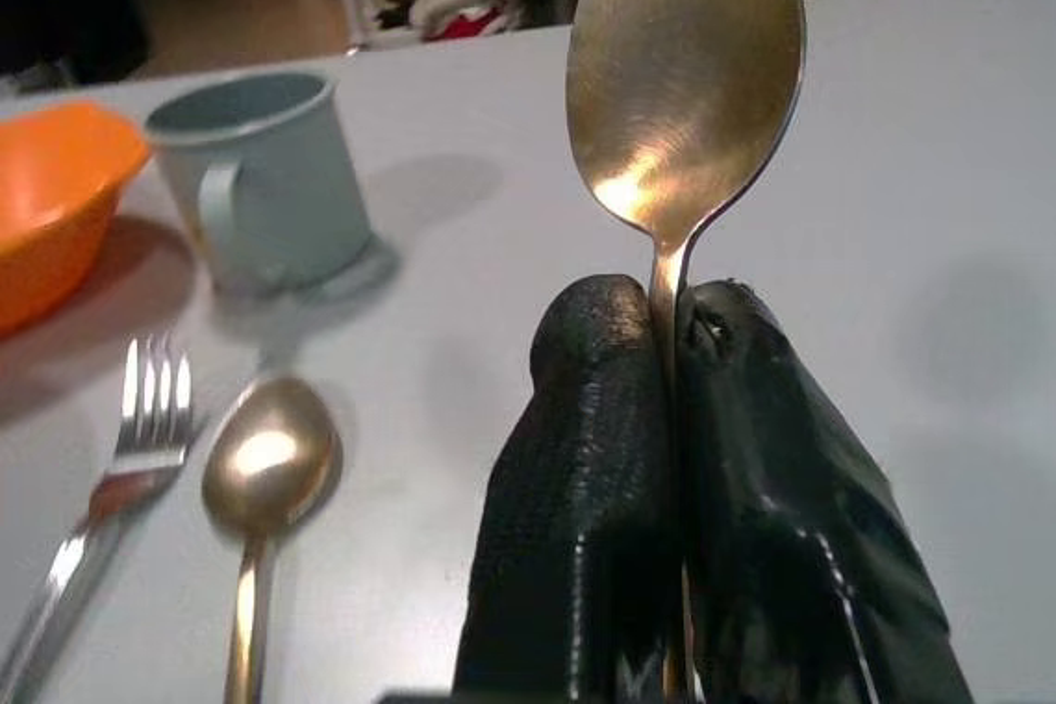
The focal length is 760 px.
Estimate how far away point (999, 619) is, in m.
0.181
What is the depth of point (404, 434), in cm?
25.4
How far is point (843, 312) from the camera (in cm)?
28.4
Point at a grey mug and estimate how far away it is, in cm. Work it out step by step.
Pixel: (260, 175)
Opposite edges: (178, 207), (350, 161)
Apparent size = √((350 - 178)² + (207 - 161)²) = 178 px
Real size ≈ 7.1 cm
Distance = focal length × real size / apparent size = 760 × 7.1 / 178 = 30.3 cm
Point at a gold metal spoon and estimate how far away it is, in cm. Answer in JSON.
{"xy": [684, 56], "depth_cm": 11.4}
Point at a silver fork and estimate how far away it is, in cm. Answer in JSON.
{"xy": [123, 445], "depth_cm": 25.1}
